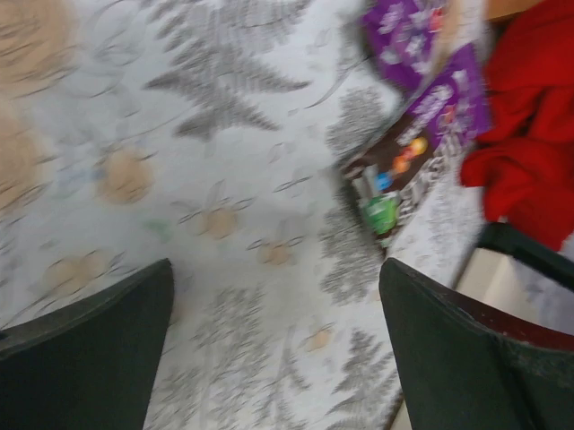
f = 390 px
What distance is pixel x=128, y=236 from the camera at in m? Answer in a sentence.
I'd say 0.139 meters.
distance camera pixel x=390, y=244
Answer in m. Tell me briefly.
0.220 meters from the camera.
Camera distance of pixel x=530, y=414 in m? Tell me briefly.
Roughly 0.061 meters.
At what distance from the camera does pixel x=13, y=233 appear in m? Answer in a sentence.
I'd say 0.116 meters.
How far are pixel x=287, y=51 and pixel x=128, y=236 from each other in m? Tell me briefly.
Close to 0.105 meters.
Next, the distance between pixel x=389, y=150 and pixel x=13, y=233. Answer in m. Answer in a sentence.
The distance is about 0.165 meters.
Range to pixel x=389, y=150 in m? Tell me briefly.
Close to 0.200 meters.
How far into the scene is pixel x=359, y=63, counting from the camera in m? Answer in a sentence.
I'd say 0.202 meters.
